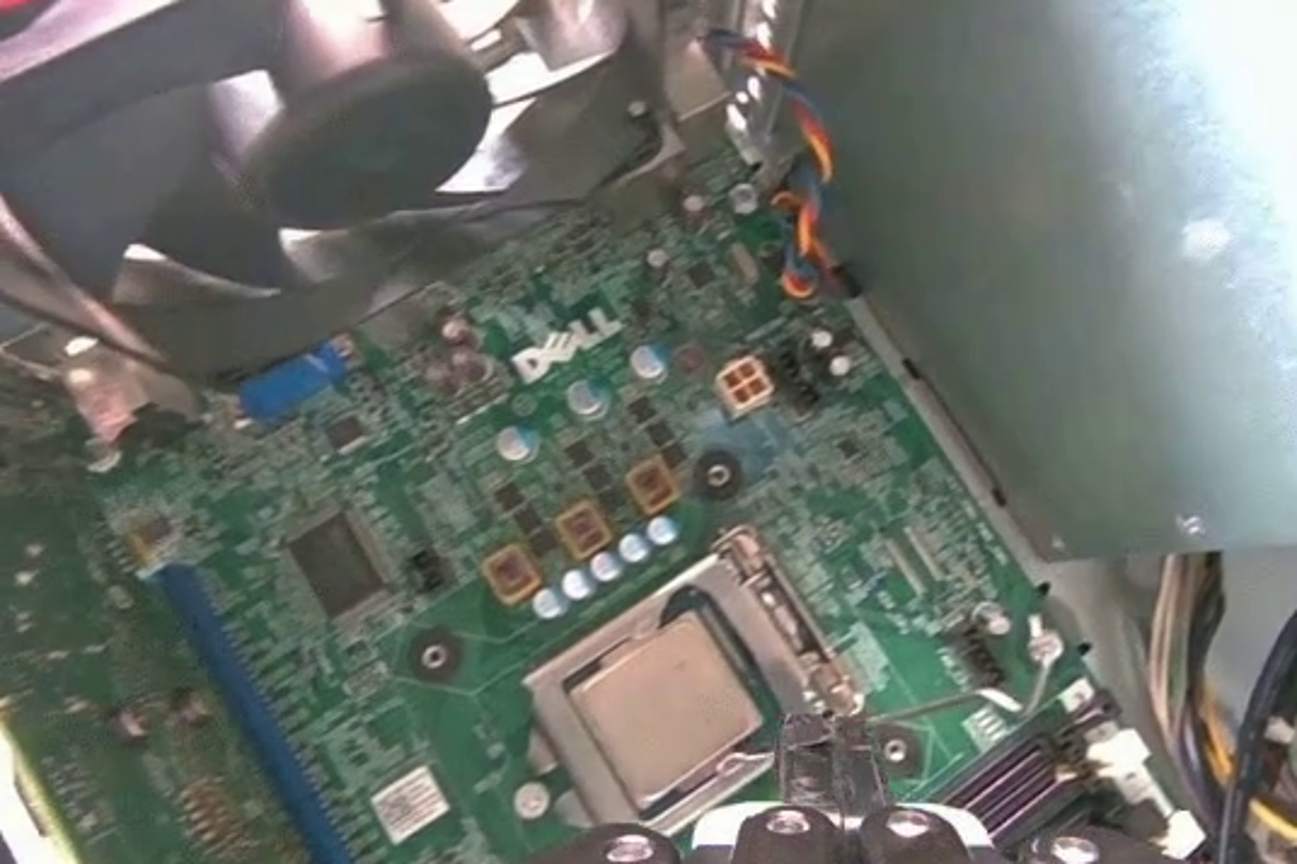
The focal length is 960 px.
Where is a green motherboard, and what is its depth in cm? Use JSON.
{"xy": [610, 504], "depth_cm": 22.4}
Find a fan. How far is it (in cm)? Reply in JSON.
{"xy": [378, 52], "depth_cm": 12.2}
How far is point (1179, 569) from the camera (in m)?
0.223
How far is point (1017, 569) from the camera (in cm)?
23.3
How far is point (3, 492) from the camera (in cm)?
16.8
